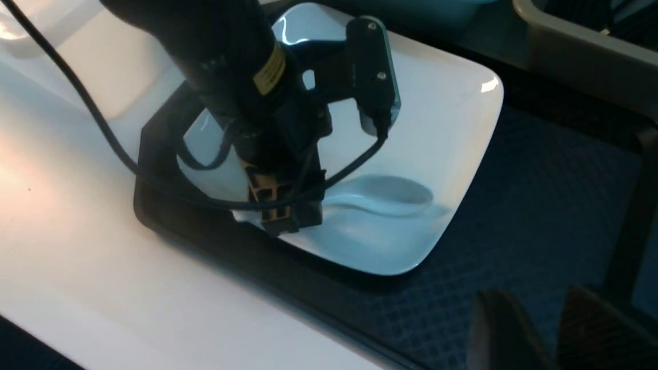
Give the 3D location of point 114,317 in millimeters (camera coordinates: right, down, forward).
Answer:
(-164, 102, 404)

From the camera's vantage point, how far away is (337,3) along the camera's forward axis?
1.788 ft

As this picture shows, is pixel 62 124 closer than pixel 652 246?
No

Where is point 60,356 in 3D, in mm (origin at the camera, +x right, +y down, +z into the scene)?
(-200, 128, 394)

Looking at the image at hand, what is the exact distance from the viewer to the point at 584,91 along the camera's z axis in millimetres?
486

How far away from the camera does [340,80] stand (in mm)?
335

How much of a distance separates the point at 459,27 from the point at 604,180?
19.4 cm

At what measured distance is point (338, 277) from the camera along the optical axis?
41.0 cm

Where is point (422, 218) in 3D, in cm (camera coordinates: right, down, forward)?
(7.7, 2.8, 42.1)

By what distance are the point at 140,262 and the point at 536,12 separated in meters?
0.388

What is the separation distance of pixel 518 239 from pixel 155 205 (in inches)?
12.03

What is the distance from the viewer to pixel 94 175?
46.7 cm

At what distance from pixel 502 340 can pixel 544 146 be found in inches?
16.64

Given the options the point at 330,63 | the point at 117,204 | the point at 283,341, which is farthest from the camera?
the point at 117,204

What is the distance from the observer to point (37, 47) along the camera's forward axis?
36.5 cm

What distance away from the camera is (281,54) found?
12.33 inches

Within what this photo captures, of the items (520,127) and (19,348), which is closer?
(19,348)

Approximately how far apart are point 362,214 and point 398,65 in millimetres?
166

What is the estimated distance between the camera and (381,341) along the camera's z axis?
0.383m

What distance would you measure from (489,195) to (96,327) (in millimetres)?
331

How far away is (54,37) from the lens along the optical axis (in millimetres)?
367

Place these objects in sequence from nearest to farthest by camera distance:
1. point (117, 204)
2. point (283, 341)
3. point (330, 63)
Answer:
point (330, 63) → point (283, 341) → point (117, 204)
